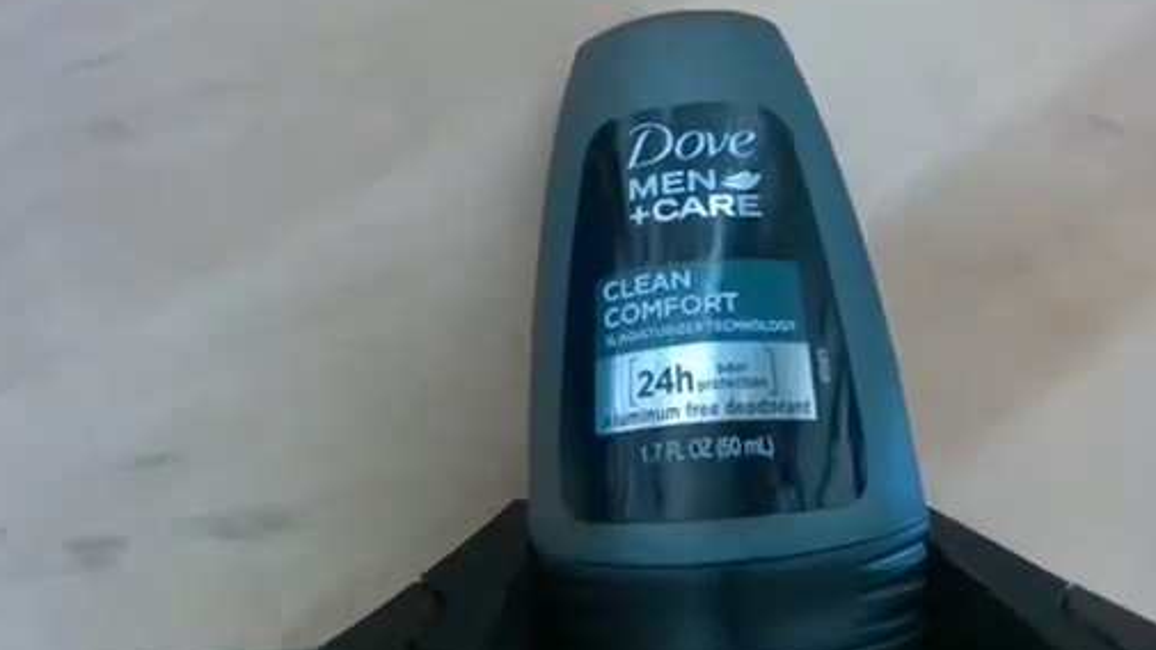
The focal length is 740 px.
Is the label's width under 7 centimetres?

Yes

In the actual world, the dark grey Dove roll-on deodorant at (729, 312) is how far from the label at (722, 477)? Write numbers in words.

Two centimetres

